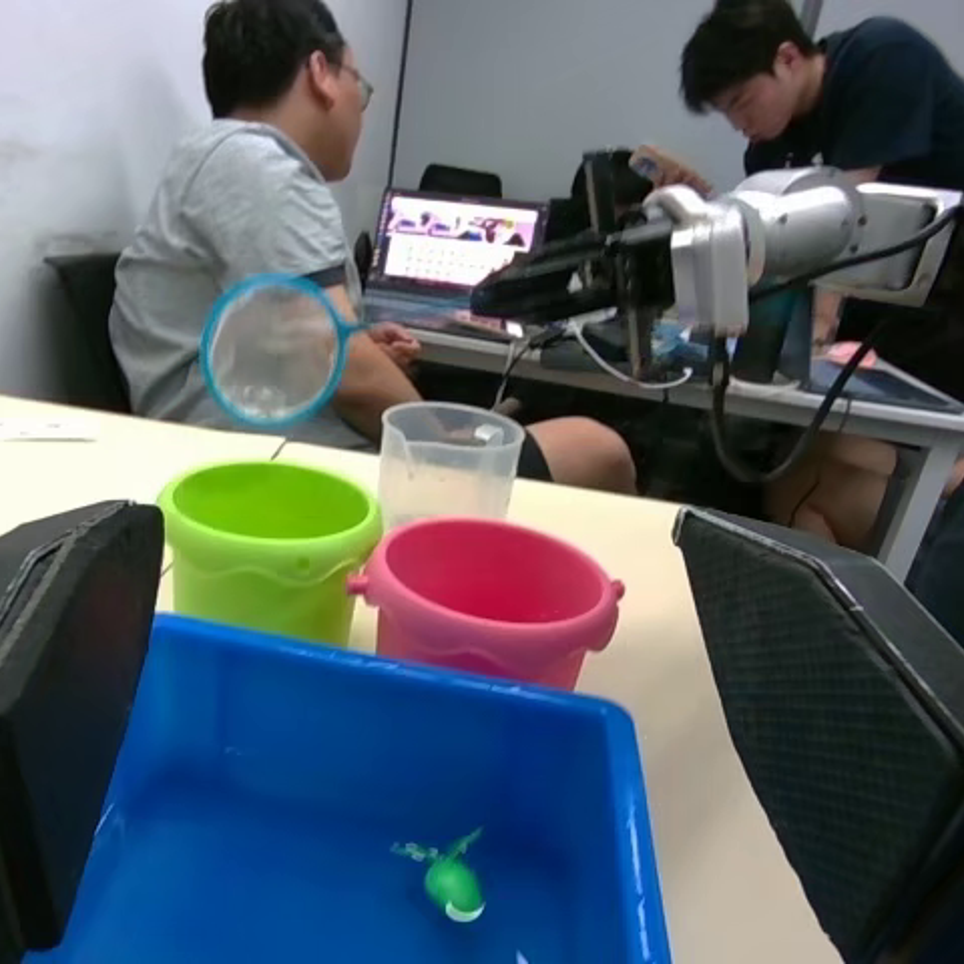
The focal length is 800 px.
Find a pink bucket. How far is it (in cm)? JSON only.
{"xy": [489, 597], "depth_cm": 41.0}
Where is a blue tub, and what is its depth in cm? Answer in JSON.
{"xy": [278, 762], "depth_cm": 31.2}
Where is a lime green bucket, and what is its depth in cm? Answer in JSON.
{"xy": [282, 543], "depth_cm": 35.7}
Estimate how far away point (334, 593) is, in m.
0.374
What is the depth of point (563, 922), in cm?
27.3
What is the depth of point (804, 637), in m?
0.072
